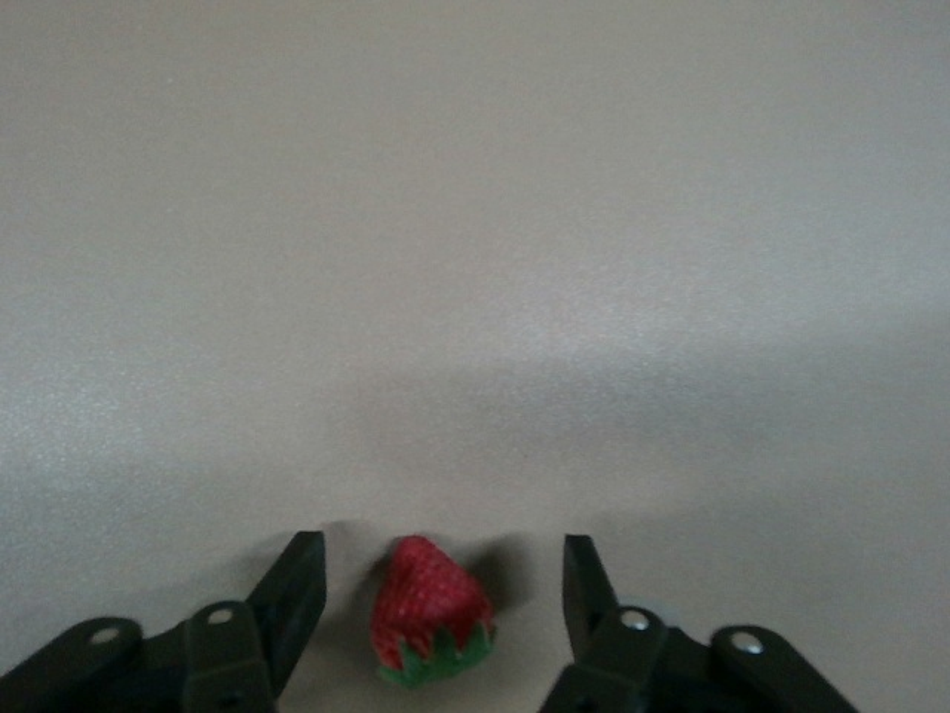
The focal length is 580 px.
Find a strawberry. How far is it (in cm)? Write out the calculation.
Position in the image: (431, 627)
Edges: (408, 536), (445, 675)
Apparent size = sqrt((445 - 408)^2 + (675 - 536)^2) = 144 px
True size ≈ 3.6 cm
Depth = focal length * true size / apparent size = 580 * 3.6 / 144 = 14.5 cm
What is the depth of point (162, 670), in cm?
10.3
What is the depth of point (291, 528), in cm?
15.8
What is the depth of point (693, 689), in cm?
10.2
